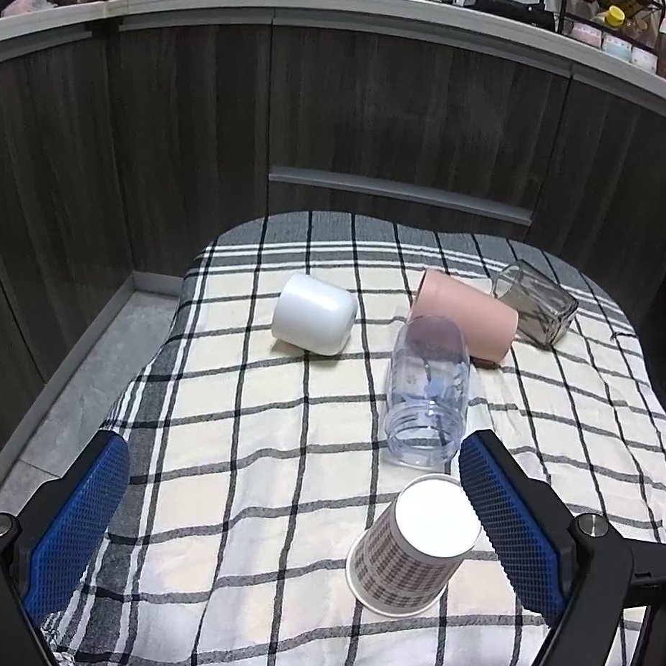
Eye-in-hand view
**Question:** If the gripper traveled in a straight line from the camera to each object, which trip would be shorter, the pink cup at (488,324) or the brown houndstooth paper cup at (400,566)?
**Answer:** The brown houndstooth paper cup.

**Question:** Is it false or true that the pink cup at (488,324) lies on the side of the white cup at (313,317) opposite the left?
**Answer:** True.

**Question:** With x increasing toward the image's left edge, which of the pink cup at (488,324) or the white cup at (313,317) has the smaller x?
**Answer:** The pink cup.

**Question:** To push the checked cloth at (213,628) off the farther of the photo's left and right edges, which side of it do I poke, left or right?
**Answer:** Left.

